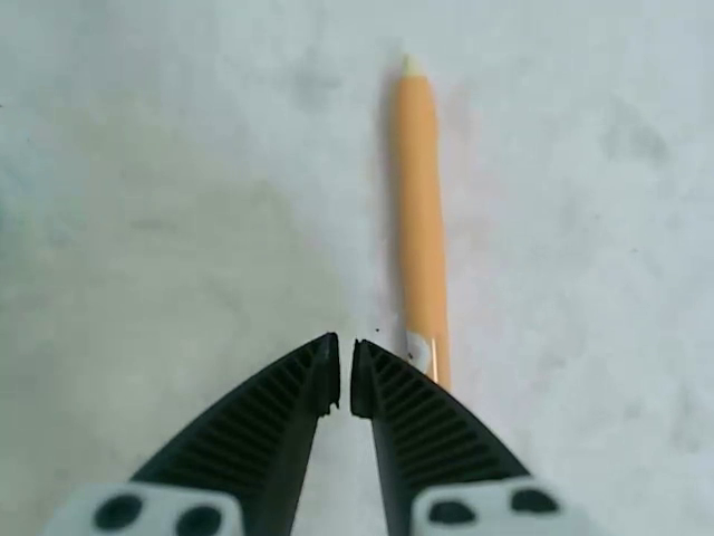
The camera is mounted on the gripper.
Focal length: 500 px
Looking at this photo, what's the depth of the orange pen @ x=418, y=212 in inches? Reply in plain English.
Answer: From the viewpoint of this photo, the orange pen @ x=418, y=212 is 5.3 inches away.
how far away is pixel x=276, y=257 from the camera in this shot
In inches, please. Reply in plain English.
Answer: Pixel x=276, y=257 lies at roughly 5.7 inches from the camera.
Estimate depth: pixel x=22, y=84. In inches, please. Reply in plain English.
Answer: The image puts pixel x=22, y=84 at a depth of 5.5 inches.
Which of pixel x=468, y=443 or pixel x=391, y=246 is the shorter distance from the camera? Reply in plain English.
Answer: For pixel x=468, y=443 versus pixel x=391, y=246, closer to the camera is pixel x=468, y=443.
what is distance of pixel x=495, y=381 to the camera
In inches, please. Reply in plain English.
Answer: From where the picture was taken, pixel x=495, y=381 is about 5.9 inches away.
